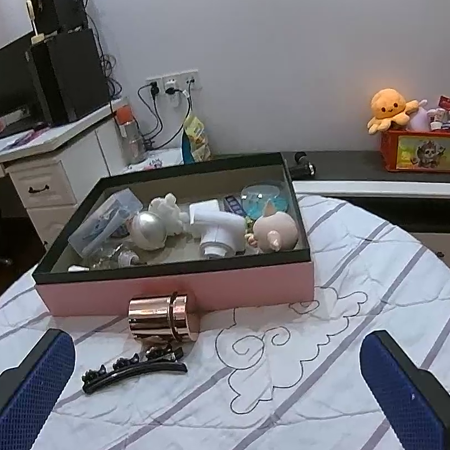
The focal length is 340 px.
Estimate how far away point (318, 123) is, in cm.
131.1
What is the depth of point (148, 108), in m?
1.460
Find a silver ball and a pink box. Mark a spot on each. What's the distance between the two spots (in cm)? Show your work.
Silver ball: pixel (145, 230), depth ≈ 39.4 cm
Pink box: pixel (278, 278), depth ≈ 29.5 cm
Difference in the image plane ≈ 14.3 cm
Depth difference = 39.4 − 29.5 = 9.9 cm
Distance = √(difference in the image plane² + depth difference²) = √(14.3² + 9.9²) = 17.4 cm
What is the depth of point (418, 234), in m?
1.040
